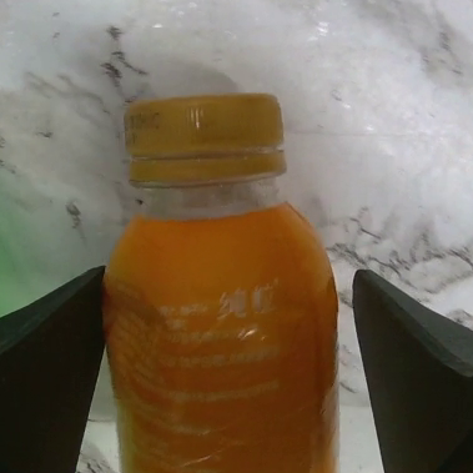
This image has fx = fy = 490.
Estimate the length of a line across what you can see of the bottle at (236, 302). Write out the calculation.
True size: about 5.6 cm
Edge pixels: (105, 302), (336, 302)
Size in the image = 336 - 105 = 231 px
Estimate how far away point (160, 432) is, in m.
0.108
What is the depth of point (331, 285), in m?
0.122
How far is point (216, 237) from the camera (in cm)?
10.7
